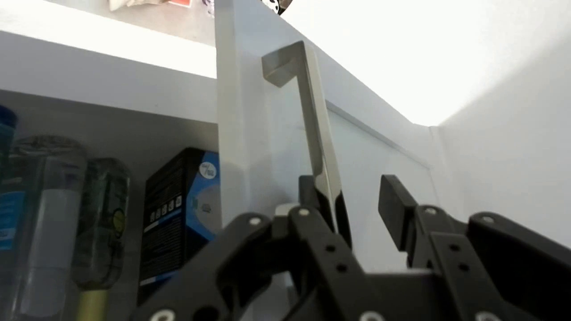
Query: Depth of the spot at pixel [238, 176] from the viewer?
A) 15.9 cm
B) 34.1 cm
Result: A
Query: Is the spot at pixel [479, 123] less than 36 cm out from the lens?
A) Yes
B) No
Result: B
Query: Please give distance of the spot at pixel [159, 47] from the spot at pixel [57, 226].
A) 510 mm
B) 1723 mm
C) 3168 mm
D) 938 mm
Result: A
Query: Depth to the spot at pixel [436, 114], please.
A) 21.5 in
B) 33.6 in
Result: A
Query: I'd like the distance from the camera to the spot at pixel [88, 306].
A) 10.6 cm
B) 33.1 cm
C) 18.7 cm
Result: B
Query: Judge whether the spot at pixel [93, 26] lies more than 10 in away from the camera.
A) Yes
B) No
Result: A
